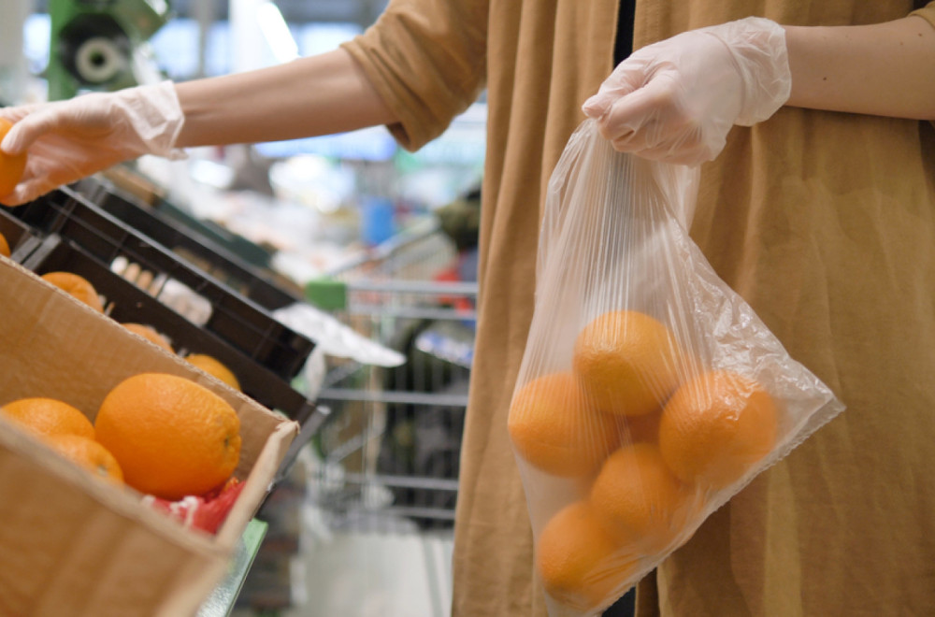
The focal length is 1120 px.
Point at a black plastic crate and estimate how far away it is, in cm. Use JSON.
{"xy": [169, 266], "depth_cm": 111.6}
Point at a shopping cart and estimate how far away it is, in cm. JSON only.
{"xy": [405, 399], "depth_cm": 164.2}
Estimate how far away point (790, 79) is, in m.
0.815
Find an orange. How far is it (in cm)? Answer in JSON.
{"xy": [169, 435], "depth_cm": 67.3}
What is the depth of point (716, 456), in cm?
73.3
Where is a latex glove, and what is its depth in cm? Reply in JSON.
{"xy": [693, 90], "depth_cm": 77.8}
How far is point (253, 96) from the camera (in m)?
1.043
